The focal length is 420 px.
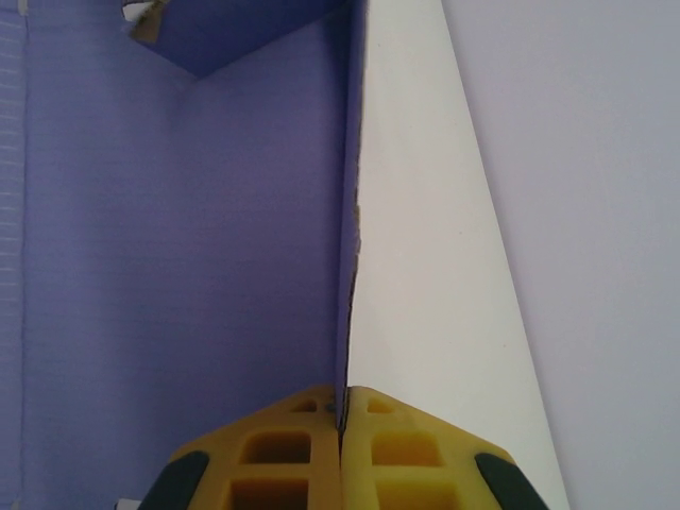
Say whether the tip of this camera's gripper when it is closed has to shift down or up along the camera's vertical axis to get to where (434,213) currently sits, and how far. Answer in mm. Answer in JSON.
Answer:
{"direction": "up", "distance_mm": 75}

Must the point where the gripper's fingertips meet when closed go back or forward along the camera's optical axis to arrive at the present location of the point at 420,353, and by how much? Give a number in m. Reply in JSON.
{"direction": "forward", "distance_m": 0.241}

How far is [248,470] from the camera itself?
0.198 ft

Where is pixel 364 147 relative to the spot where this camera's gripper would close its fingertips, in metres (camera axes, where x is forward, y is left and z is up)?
(0.236, -0.017, 0.121)

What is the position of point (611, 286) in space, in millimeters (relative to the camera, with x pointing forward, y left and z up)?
(443, -290, -34)

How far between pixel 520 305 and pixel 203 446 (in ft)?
1.666

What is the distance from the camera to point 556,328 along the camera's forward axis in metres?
0.488

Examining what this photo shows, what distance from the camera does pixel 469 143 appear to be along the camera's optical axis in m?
0.492

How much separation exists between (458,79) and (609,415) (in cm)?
43.0

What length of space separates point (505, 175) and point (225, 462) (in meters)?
0.501

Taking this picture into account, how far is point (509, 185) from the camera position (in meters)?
0.496

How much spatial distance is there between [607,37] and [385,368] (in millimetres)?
394

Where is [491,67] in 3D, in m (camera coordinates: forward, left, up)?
(0.487, -0.176, 0.221)

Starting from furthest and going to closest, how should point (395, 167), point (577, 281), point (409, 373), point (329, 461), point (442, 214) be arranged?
point (577, 281) → point (442, 214) → point (395, 167) → point (409, 373) → point (329, 461)

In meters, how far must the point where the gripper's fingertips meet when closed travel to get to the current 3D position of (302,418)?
0.021

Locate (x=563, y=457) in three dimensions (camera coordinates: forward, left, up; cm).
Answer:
(50.6, -27.3, -25.0)

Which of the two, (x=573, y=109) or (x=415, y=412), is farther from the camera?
(x=573, y=109)

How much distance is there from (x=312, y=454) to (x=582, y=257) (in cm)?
47.7

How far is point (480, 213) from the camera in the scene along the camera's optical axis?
18.83 inches

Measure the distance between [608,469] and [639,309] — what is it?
0.645 ft

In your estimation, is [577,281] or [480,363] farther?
[577,281]

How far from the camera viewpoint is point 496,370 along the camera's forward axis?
43.3 centimetres

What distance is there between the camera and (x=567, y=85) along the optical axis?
1.437ft

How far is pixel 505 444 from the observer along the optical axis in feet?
1.368

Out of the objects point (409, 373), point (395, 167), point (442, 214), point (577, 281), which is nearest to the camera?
point (409, 373)

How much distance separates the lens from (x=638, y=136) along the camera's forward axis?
1.331 ft

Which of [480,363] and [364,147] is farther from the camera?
[480,363]
